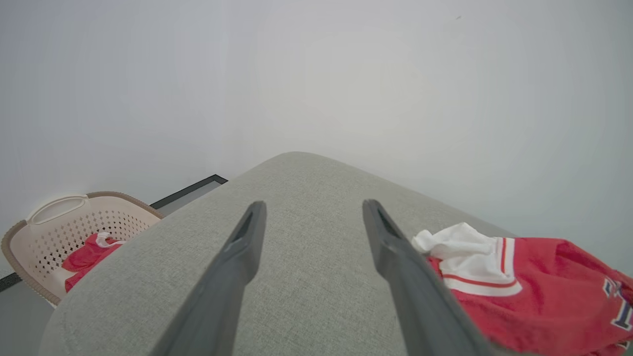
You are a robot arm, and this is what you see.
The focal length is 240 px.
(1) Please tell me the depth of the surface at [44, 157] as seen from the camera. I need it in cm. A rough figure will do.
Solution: 46cm or so.
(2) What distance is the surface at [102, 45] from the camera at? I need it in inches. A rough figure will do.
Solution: Approximately 19in.
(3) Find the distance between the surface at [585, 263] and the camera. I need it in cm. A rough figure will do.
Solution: Roughly 26cm.
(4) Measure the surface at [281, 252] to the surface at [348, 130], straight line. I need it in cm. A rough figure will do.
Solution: About 48cm.
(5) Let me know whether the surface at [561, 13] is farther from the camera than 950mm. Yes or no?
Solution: no
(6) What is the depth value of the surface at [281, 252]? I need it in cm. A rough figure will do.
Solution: Maybe 29cm.
